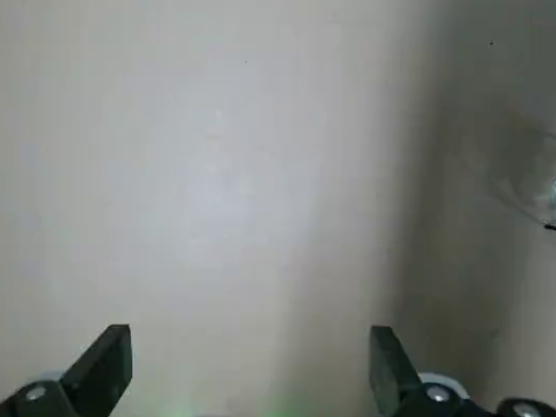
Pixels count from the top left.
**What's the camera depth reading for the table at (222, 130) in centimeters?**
Depth: 54.9 centimetres.

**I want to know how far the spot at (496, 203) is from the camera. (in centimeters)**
53.6 centimetres.

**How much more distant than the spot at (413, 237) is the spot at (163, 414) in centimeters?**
The spot at (163, 414) is farther by 14.1 centimetres.

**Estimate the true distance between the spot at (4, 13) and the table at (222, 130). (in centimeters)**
It comes to 33.5 centimetres.

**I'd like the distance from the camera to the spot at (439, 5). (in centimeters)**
I'd say 47.7 centimetres.

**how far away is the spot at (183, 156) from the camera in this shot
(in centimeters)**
That's 56.6 centimetres.

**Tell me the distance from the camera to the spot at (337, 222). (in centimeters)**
I'd say 56.7 centimetres.

